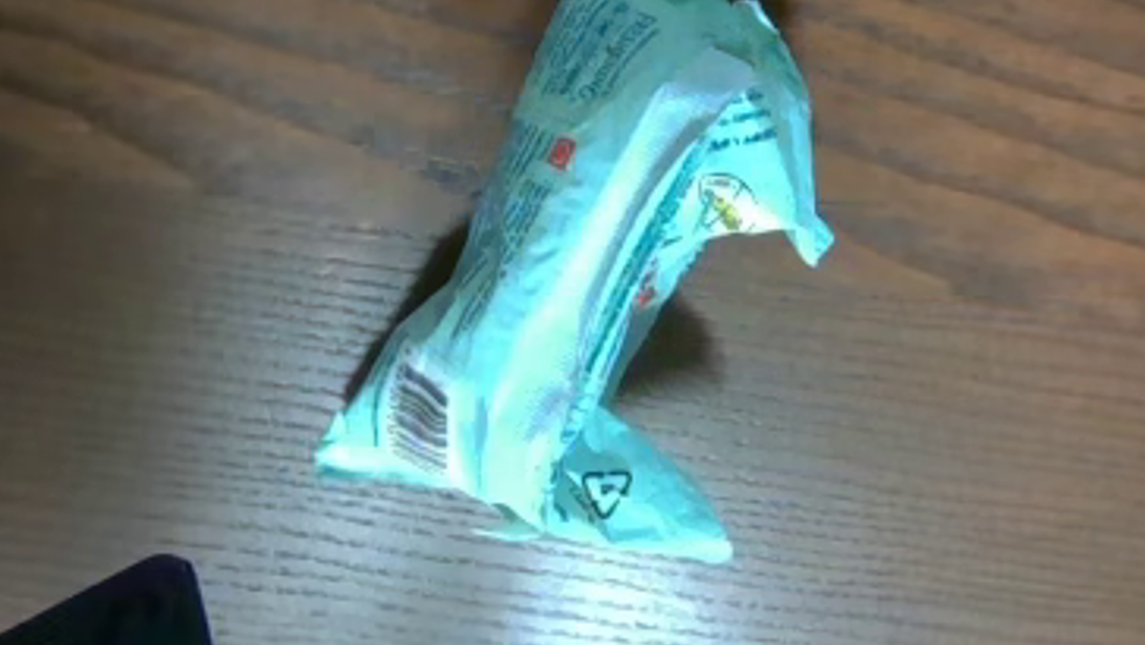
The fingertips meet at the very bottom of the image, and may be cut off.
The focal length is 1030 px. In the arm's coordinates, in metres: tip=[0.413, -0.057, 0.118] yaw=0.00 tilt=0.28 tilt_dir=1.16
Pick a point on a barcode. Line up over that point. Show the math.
Barcode: at (419, 398)
Going straight down, the gripper lands at: (624, 362)
Error right in the picture ~ -0.035 m
Error up in the picture ~ -0.009 m
Picture right, in the arm's axes = (cos(yaw), sin(yaw)) = (cos(0.00), sin(0.00)) = (1.000, 0.000)
Picture up, in the arm's axes = (-sin(yaw), cos(yaw)) = (0.000, 1.000)
Move = error right * picture right + error up * picture up = -0.035 * (1.000, 0.000) + (-0.009) * (0.000, 1.000) = (-0.035, -0.009) m
Target = tip + move = (0.413, -0.057) + (-0.035, -0.009) = (0.378, -0.066) m
Distance to move = sqrt((-0.035)**2 + (-0.009)**2) = 0.036 m
Lined up before the move (within 0.02 m)? 0.036 >= 0.02, so no
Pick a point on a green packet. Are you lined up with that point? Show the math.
Green packet: at (652, 162)
Going straight down, the gripper lands at: (624, 362)
Error right in the picture ~ 0.005 m
Error up in the picture ~ 0.034 m
Picture right, in the arm's axes = (cos(yaw), sin(yaw)) = (cos(0.00), sin(0.00)) = (1.000, 0.000)
Picture up, in the arm's axes = (-sin(yaw), cos(yaw)) = (0.000, 1.000)
Move = error right * picture right + error up * picture up = 0.005 * (1.000, 0.000) + 0.034 * (0.000, 1.000) = (0.005, 0.034) m
Target = tip + move = (0.413, -0.057) + (0.005, 0.034) = (0.418, -0.023) m
Distance to move = sqrt(0.005**2 + 0.034**2) = 0.034 m
Lined up (within 0.02 m)? 0.034 >= 0.02, so no
